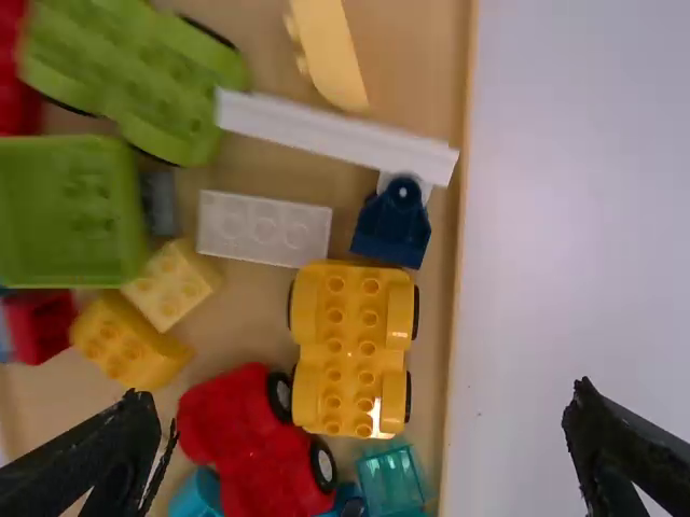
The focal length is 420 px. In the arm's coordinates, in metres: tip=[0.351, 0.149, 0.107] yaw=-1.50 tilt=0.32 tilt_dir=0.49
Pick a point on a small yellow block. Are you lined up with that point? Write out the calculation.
Small yellow block: at (178, 279)
Where the gripper would land: (384, 301)
Offset right in the image ≈ -0.105 m
Offset up in the image ≈ 0.005 m
Image right, in the arm's axes = (cos(yaw), sin(yaw)) = (cos(-1.50), sin(-1.50)) = (0.071, -0.997)
Image up, in the arm's axes = (-sin(yaw), cos(yaw)) = (0.997, 0.071)
Move = offset right × image right + offset up × image up = -0.105 × (0.071, -0.997) + 0.005 × (0.997, 0.071) = (-0.002, 0.105) m
Target = tip + move = (0.351, 0.149) + (-0.002, 0.105) = (0.349, 0.254) m
Distance to move = √((-0.002)² + 0.105²) = 0.105 m
Lined up (within 0.02 m)? 0.105 ≥ 0.02, so no
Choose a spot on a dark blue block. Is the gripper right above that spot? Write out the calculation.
Dark blue block: at (394, 228)
Where the gripper would land: (384, 301)
Offset right in the image ≈ 0.004 m
Offset up in the image ≈ 0.033 m
Image right, in the arm's axes = (cos(yaw), sin(yaw)) = (cos(-1.50), sin(-1.50)) = (0.071, -0.997)
Image up, in the arm's axes = (-sin(yaw), cos(yaw)) = (0.997, 0.071)
Move = offset right × image right + offset up × image up = 0.004 × (0.071, -0.997) + 0.033 × (0.997, 0.071) = (0.033, -0.002) m
Target = tip + move = (0.351, 0.149) + (0.033, -0.002) = (0.384, 0.147) m
Distance to move = √(0.033² + (-0.002)²) = 0.033 m
Lined up (within 0.02 m)? 0.033 ≥ 0.02, so no
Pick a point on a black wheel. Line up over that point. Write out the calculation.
Black wheel: at (278, 381)
Where the gripper would land: (384, 301)
Offset right in the image ≈ -0.058 m
Offset up in the image ≈ -0.052 m
Image right, in the arm's axes = (cos(yaw), sin(yaw)) = (cos(-1.50), sin(-1.50)) = (0.071, -0.997)
Image up, in the arm's axes = (-sin(yaw), cos(yaw)) = (0.997, 0.071)
Move = offset right × image right + offset up × image up = -0.058 × (0.071, -0.997) + (-0.052) × (0.997, 0.071) = (-0.056, 0.054) m
Target = tip + move = (0.351, 0.149) + (-0.056, 0.054) = (0.295, 0.203) m
Distance to move = √((-0.056)² + 0.054²) = 0.078 m
Lined up to begin with (within 0.02 m)? 0.078 ≥ 0.02, so no
